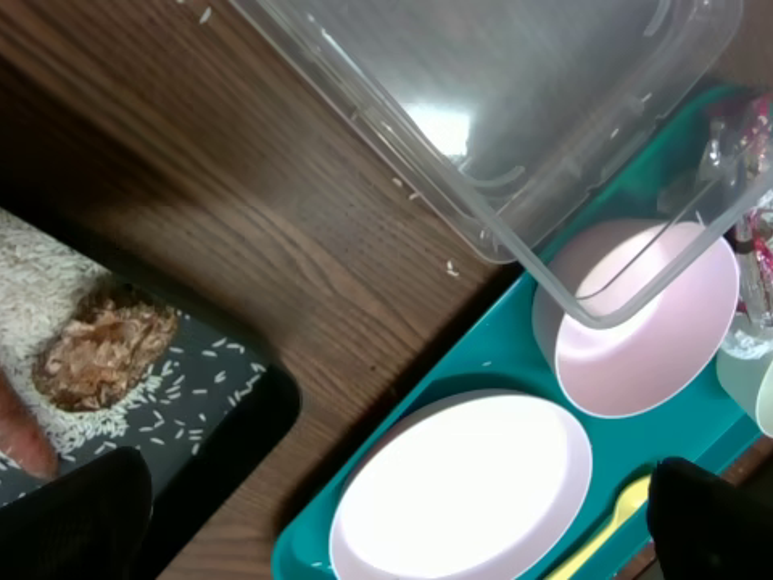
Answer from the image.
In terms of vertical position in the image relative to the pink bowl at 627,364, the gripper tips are further down.
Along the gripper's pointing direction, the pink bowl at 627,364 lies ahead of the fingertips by 20.7 centimeters.
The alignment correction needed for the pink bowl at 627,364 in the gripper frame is 14.4 centimeters to the right and 11.5 centimeters down.
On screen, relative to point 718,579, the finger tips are higher.
